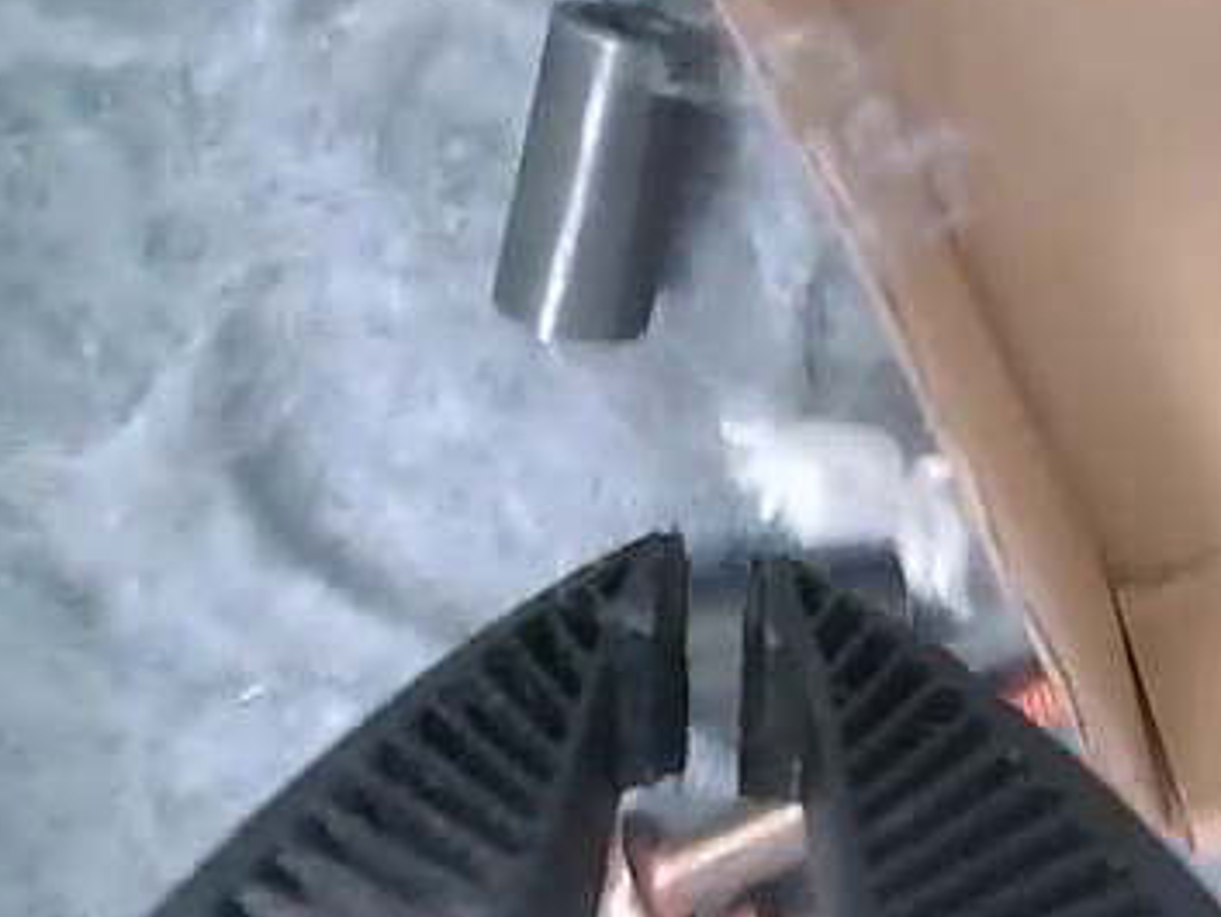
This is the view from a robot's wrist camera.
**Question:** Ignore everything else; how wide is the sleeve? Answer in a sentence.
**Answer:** That'd be about 19 millimeters.

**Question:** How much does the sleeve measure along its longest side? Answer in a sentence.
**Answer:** My estimate is 37 millimeters.

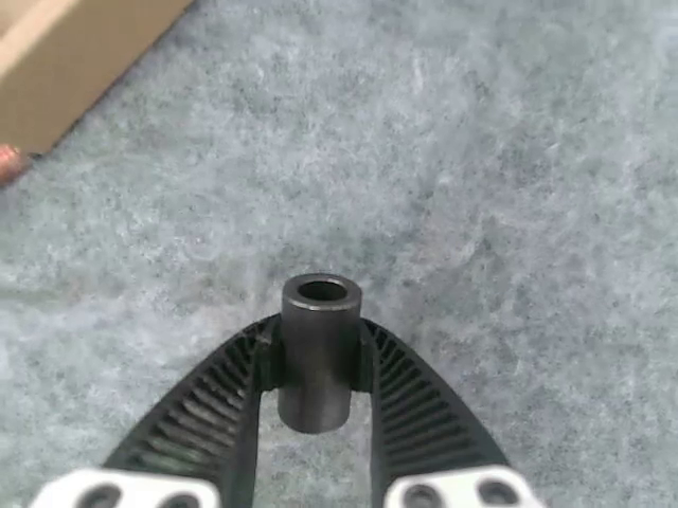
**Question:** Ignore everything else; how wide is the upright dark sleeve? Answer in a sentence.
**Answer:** That'd be about 18 millimeters.

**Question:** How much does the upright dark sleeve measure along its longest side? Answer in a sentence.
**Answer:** My estimate is 41 millimeters.

